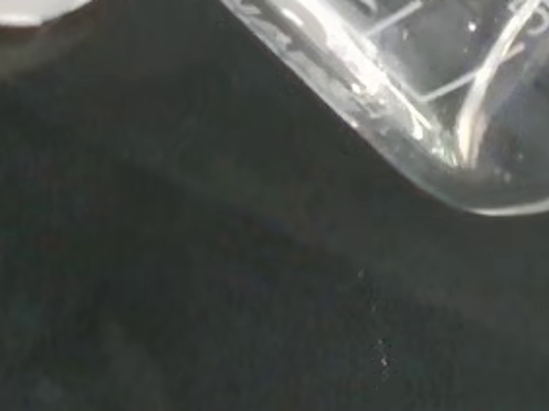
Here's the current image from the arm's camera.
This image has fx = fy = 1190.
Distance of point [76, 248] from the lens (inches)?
10.0 inches

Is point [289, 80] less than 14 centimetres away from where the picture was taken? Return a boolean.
false

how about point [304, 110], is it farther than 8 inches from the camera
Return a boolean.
true

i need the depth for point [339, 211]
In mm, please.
275 millimetres

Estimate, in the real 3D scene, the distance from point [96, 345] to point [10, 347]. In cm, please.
1.8 centimetres

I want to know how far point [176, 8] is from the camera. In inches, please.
10.6 inches

